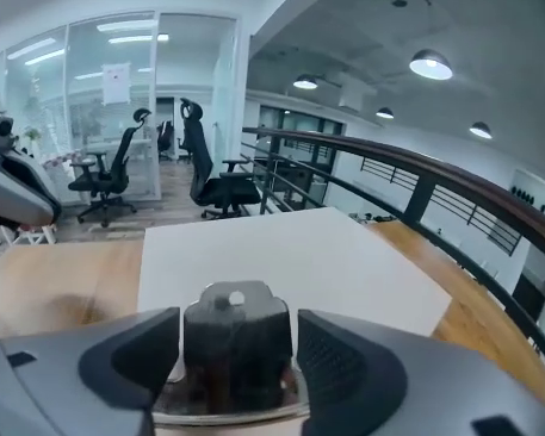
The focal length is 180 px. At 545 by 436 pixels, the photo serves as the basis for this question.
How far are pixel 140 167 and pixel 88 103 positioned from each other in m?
1.01

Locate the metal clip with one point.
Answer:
(234, 360)

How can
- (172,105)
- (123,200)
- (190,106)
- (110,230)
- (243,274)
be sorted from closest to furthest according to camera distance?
1. (243,274)
2. (190,106)
3. (110,230)
4. (123,200)
5. (172,105)

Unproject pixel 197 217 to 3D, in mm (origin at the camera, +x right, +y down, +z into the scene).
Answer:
(-839, -8, 1903)

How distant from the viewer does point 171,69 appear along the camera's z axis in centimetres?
299.8

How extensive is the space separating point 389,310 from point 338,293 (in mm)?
56

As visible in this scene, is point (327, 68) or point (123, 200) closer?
point (123, 200)

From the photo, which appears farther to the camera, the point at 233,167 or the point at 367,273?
the point at 233,167

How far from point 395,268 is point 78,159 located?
2.63 metres

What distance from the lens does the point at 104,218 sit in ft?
4.41

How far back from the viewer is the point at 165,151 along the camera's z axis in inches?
160.15

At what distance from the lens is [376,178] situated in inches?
256.89

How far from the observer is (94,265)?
0.600 ft

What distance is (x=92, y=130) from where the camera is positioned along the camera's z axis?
131.6 cm

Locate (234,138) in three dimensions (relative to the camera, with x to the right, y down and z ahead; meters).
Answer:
(-0.448, -0.996, 2.107)

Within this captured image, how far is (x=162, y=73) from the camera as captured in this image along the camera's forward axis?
2956mm

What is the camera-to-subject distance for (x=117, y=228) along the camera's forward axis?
54.04 inches

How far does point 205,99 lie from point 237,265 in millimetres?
5131
